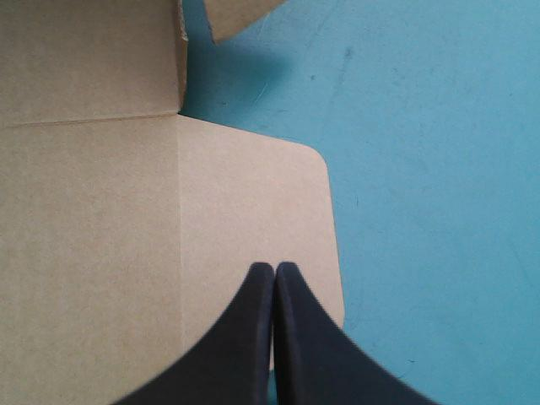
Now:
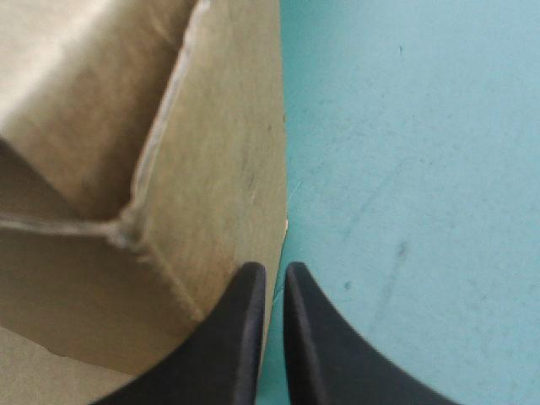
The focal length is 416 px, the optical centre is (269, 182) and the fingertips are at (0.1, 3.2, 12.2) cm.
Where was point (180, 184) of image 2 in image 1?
out of view
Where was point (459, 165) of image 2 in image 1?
out of view
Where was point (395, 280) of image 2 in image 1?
[345, 71]
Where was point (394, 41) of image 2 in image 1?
out of view
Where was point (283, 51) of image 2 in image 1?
out of view
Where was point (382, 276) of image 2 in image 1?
[336, 70]
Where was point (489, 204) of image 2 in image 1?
[405, 20]
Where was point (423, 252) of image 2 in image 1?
[362, 53]
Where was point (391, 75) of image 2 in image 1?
out of view
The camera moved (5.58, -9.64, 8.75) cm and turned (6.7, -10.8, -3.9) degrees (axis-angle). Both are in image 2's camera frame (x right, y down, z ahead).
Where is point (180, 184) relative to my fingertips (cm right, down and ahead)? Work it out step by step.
Match in image 1: out of view, so can't triangulate
Depth by eye ≈ 7.7 cm
Right of the camera = (x - centre x) * depth / focal length = (180 - 269) * 7.7 / 416 = -1.6 cm
Down from the camera = (y - centre y) * depth / focal length = (184 - 182) * 7.7 / 416 = 0.0 cm
From the fingertips = (right, down, depth) - fingertips = (-1.6, 0.0, 7.7) - (0.1, 3.2, 12.2) = (-1.7, -3.2, -4.5) cm
Between the fingers? no
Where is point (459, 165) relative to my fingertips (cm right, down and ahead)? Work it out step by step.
Match in image 1: out of view, so can't triangulate
Depth by eye ≈ 25.5 cm
Right of the camera = (x - centre x) * depth / focal length = (459 - 269) * 25.5 / 416 = 11.6 cm
Down from the camera = (y - centre y) * depth / focal length = (165 - 182) * 25.5 / 416 = -1.0 cm
From the fingertips = (right, down, depth) - fingertips = (11.6, -1.0, 25.5) - (0.1, 3.2, 12.2) = (11.5, -4.2, 13.3) cm
Between the fingers? no
